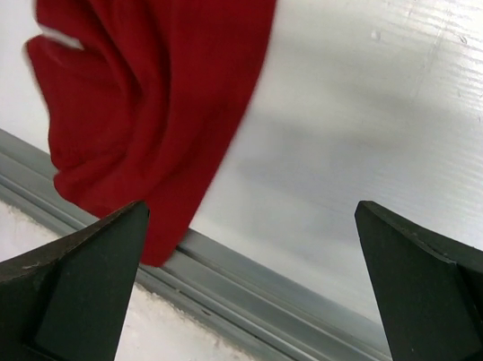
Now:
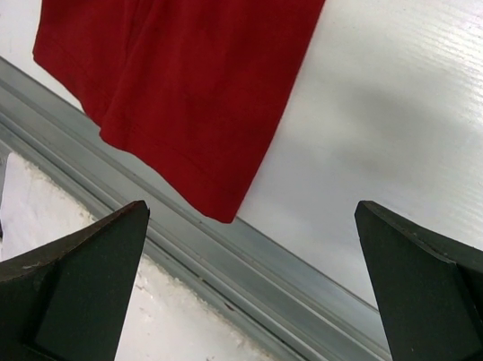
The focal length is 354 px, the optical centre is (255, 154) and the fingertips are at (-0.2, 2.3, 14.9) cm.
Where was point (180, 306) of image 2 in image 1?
[160, 318]
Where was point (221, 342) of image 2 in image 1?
[199, 345]
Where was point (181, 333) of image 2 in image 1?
[165, 342]
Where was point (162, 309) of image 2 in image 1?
[145, 323]
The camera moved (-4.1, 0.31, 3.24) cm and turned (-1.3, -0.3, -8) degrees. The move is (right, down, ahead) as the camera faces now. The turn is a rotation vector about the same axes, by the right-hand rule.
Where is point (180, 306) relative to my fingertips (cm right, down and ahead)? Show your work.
In image 1: (160, 318)
Lens distortion: small
Corrected for the turn = (160, 318) rotated by (1.3, 0.3, 8) degrees = (142, 294)
Shift in x = 142 − 180 = -38 px
Pixels from centre = 142 − 255 = -113 px
Depth = (focal length × move right − pixels from centre × move ahead) ÷ shift = (354 × (-4.1) − (-113) × 3.24) ÷ (-38) = (-1451.4 − (-366.12)) ÷ (-38) = -1085.28 ÷ (-38) = 28.6 cm
Right of the camera = (x − centre x) × depth ÷ focal length = (180 − 255) × 28.6 ÷ 354 = -6.1 cm
Down from the camera = (y − centre y) × depth ÷ focal length = (306 − 154) × 28.6 ÷ 354 = 12.3 cm
From the fingertips = (right, down, depth) − fingertips = (-6.1, 12.3, 28.6) − (-0.2, 2.3, 14.9) = (-5.9, 10.0, 13.7) cm
Would closing now pinch that exact spot? no
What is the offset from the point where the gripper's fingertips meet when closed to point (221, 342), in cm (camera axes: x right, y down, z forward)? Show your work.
In image 1: (199, 345)
Lens distortion: small
Corrected for the turn = (199, 345) rotated by (1.3, 0.3, 8) degrees = (176, 325)
Shift in x = 176 − 221 = -45 px
Pixels from centre = 176 − 255 = -79 px
Depth = (focal length × move right − pixels from centre × move ahead) ÷ shift = (354 × (-4.1) − (-79) × 3.24) ÷ (-45) = (-1451.4 − (-255.96)) ÷ (-45) = -1195.44 ÷ (-45) = 26.6 cm
Right of the camera ≈ -2.6 cm
Down from the camera ≈ 14.3 cm
From the fingertips = (right, down, depth) − fingertips = (-2.6, 14.3, 26.6) − (-0.2, 2.3, 14.9) = (-2.4, 12.0, 11.7) cm
Would closing now pinch that exact spot? no
